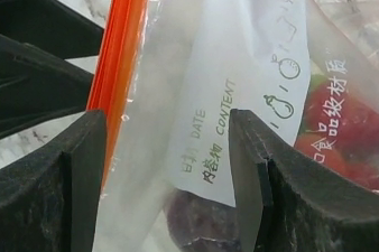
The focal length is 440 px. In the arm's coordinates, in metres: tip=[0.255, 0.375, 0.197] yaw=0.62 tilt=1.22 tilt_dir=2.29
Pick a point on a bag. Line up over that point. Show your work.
Bag: pixel (207, 16)
Going straight down, the gripper lands at: (196, 136)
Error right in the picture ≈ 0.011 m
Error up in the picture ≈ 0.044 m
Picture right, in the arm's axes = (cos(yaw), sin(yaw)) = (cos(0.62), sin(0.62)) = (0.814, 0.581)
Picture up, in the arm's axes = (-sin(yaw), cos(yaw)) = (-0.581, 0.814)
Move = error right × picture right + error up × picture up = 0.011 × (0.814, 0.581) + 0.044 × (-0.581, 0.814) = (-0.017, 0.042) m
Goal = tip + move = (0.255, 0.375) + (-0.017, 0.042) = (0.238, 0.417) m
Length of the move = √((-0.017)² + 0.042²) = 0.045 m
Lined up already (within 0.02 m)? 0.045 ≥ 0.02, so no
